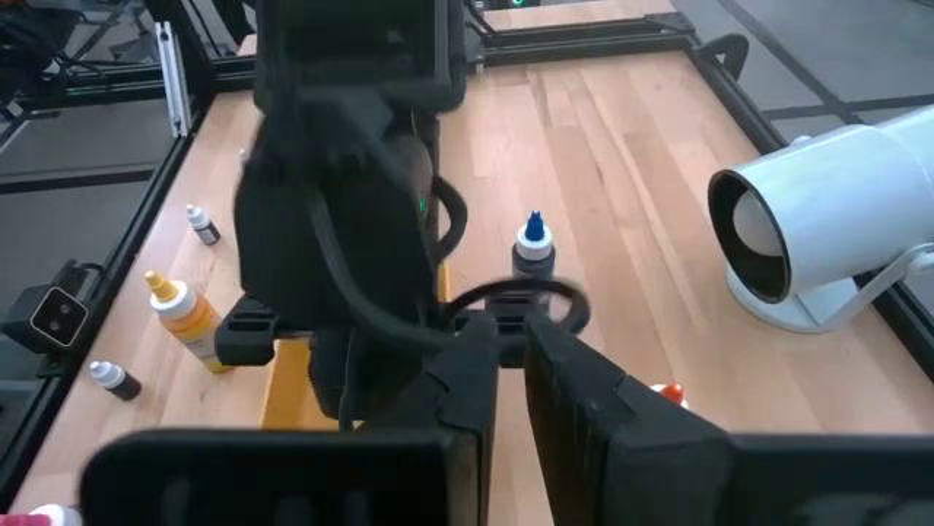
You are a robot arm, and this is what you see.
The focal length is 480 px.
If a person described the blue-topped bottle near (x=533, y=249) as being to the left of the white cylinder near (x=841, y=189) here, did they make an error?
no
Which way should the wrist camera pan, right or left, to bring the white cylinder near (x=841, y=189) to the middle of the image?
right
